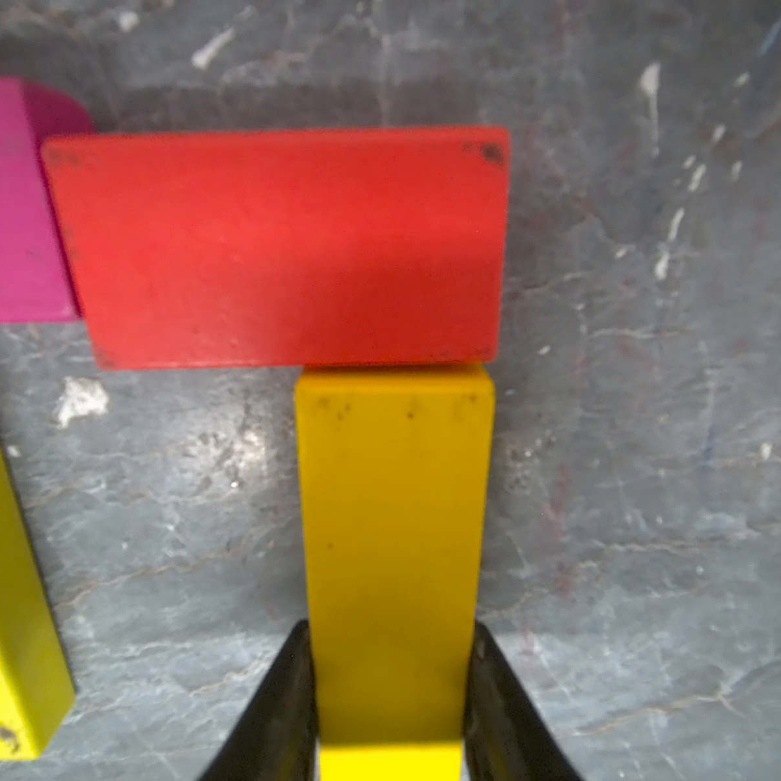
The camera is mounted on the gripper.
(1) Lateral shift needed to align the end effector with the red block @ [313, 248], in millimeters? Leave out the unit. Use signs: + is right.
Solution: -13
